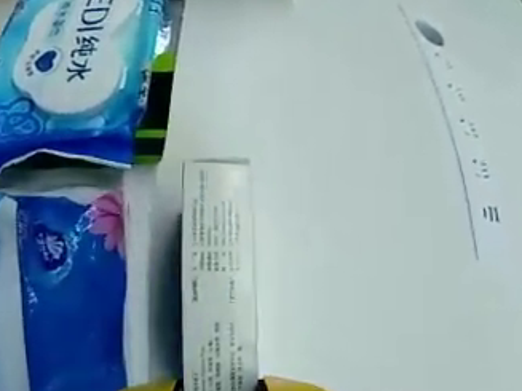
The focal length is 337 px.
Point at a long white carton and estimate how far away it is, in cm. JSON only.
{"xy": [219, 296], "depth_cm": 12.2}
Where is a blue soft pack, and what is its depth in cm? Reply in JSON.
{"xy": [35, 318], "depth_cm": 11.0}
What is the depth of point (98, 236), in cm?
13.4
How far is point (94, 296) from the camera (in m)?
0.124
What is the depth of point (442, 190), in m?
0.221
